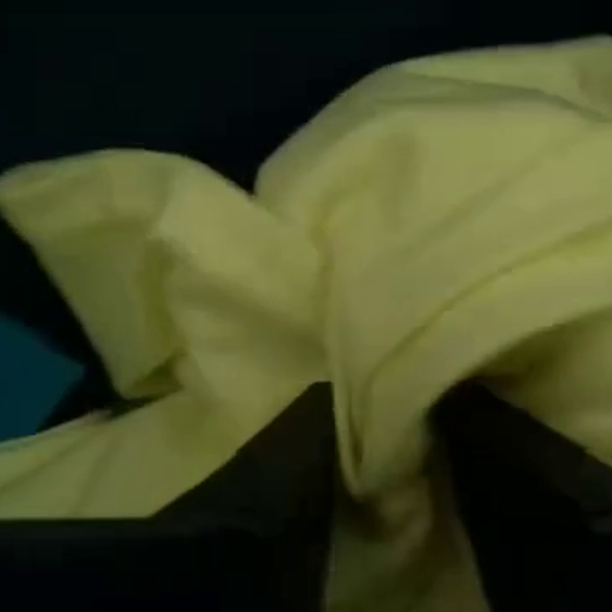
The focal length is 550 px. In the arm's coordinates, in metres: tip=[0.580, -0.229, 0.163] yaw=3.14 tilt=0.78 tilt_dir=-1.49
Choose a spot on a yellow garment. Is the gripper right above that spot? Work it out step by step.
Yellow garment: pixel (498, 232)
Spot straight below the gripper: (393, 402)
Offset right in the picture ≈ 0.019 m
Offset up in the picture ≈ 0.022 m
Picture right, in the arm's axes = (cos(yaw), sin(yaw)) = (cos(3.14), sin(3.14)) = (-1.000, 0.002)
Picture up, in the arm's axes = (-sin(yaw), cos(yaw)) = (-0.002, -1.000)
Move = offset right × picture right + offset up × picture up = 0.019 × (-1.000, 0.002) + 0.022 × (-0.002, -1.000) = (-0.019, -0.022) m
Target = tip + move = (0.580, -0.229) + (-0.019, -0.022) = (0.561, -0.251) m
Distance to move = √((-0.019)² + (-0.022)²) = 0.029 m
Lined up (within 0.02 m)? 0.029 ≥ 0.02, so no
